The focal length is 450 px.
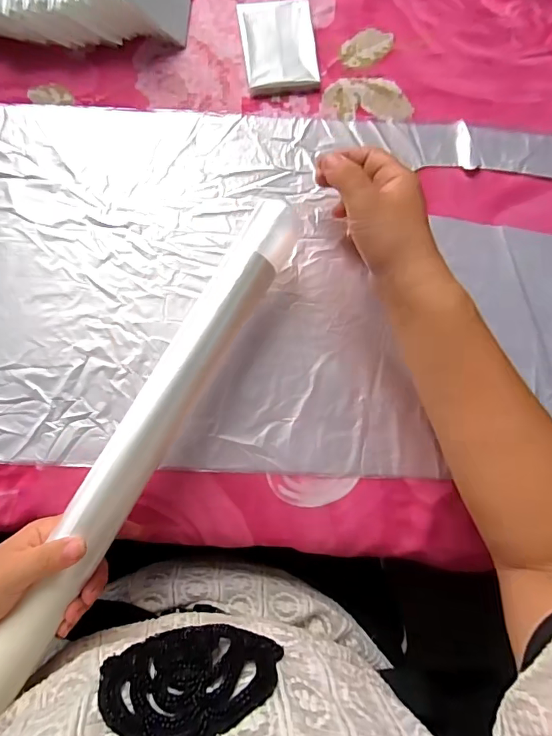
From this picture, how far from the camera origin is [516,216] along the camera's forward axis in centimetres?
43.2

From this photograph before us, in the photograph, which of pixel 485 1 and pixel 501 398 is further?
pixel 485 1

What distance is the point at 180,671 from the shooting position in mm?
242

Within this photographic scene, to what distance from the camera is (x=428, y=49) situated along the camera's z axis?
441mm

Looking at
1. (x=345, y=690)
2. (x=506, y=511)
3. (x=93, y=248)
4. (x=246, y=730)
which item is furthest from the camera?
(x=93, y=248)

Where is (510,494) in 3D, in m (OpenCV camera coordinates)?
(0.138, 0.079, 0.300)

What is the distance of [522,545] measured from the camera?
0.295 meters

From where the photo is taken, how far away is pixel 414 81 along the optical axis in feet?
1.423

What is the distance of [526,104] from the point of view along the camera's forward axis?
445mm

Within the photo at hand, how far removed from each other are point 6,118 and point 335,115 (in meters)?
0.290

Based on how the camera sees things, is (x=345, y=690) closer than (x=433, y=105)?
Yes

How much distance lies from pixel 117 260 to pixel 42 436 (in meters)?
0.159

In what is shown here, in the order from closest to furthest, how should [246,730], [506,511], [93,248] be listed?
[246,730] < [506,511] < [93,248]

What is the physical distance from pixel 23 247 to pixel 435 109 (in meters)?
0.377

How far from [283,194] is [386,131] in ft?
0.355

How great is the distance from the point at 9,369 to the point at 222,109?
0.291 m

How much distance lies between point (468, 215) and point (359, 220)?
0.158 m

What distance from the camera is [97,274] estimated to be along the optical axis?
0.364 m

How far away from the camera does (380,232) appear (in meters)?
0.318

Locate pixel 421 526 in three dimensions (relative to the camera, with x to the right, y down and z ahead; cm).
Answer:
(10.8, 12.6, 37.3)

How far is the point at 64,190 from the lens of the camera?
0.373 meters

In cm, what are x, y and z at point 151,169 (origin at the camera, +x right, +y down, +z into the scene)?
(-11.4, -17.2, 38.7)

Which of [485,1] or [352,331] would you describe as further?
[485,1]
